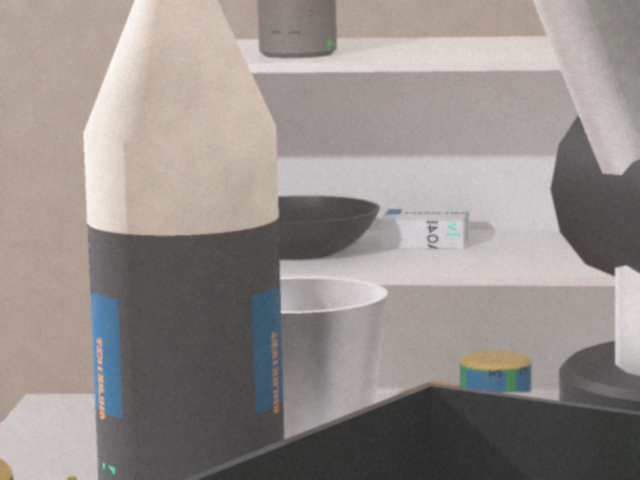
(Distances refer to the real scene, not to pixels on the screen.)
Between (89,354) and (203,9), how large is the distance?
11.251 ft

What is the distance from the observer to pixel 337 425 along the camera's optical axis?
861 mm

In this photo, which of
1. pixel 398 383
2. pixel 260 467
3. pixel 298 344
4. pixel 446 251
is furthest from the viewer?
pixel 398 383

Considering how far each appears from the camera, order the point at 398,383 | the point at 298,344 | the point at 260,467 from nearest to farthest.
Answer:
the point at 260,467 < the point at 298,344 < the point at 398,383

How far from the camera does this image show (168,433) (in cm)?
86.4

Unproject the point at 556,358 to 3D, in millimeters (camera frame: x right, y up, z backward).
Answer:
(264, -132, -2482)

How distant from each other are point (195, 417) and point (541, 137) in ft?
5.296

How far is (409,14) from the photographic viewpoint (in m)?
4.622

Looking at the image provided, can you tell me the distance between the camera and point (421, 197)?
2.470 metres

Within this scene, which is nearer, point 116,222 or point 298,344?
point 116,222

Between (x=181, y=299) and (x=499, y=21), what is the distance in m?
3.975

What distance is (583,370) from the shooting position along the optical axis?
3.629 feet

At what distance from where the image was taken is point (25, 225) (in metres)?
4.131

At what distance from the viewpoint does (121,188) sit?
85.3 centimetres

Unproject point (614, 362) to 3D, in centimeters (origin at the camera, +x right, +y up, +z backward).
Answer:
(14.8, -6.2, -112.2)

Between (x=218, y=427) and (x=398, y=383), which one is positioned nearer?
(x=218, y=427)

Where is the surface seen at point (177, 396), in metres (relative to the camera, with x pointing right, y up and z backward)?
(-0.055, -0.061, -0.861)

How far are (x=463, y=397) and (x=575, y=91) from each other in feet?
0.719

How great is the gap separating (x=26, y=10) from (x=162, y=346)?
328.4 cm

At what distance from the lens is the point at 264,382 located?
0.877 meters

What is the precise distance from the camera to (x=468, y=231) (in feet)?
7.922

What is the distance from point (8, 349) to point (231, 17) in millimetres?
786

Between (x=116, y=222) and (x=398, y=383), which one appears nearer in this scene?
(x=116, y=222)
